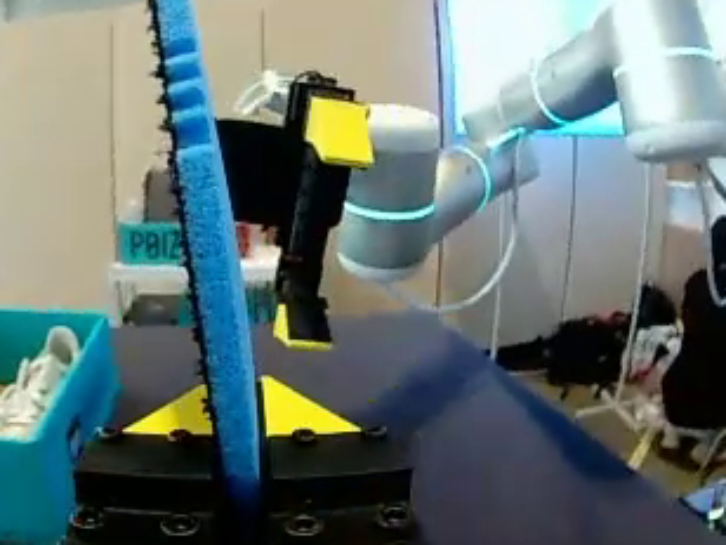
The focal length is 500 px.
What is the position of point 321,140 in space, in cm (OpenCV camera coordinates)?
(-1.6, -5.4, 20.1)

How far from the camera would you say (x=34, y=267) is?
2.254 meters

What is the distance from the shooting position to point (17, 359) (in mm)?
640

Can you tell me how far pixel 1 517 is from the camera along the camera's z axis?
34.6 cm

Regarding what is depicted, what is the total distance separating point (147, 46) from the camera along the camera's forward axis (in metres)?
2.057

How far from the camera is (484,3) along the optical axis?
1803mm

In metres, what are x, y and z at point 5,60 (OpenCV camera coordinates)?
(-1.835, -1.072, 1.929)

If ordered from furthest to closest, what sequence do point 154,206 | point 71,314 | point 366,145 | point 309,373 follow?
point 154,206 > point 309,373 > point 71,314 > point 366,145

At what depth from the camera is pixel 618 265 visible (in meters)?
2.666

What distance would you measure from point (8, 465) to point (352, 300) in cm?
201.3

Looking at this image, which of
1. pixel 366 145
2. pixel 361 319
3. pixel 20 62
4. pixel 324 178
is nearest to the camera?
pixel 366 145

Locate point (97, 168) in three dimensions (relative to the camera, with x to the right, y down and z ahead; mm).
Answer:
(-1299, -491, 2168)

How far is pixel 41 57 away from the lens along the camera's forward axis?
1.969m

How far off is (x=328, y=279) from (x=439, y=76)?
3.460 feet

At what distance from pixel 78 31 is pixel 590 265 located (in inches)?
118.30

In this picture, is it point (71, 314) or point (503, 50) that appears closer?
point (71, 314)

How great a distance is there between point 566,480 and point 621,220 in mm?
2446

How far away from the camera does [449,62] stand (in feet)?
6.827

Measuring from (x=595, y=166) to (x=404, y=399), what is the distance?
7.279ft

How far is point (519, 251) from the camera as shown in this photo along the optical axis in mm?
2503

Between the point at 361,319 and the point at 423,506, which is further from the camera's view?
the point at 361,319

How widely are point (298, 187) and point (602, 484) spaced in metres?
0.508

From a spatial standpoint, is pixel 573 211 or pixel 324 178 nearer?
pixel 324 178
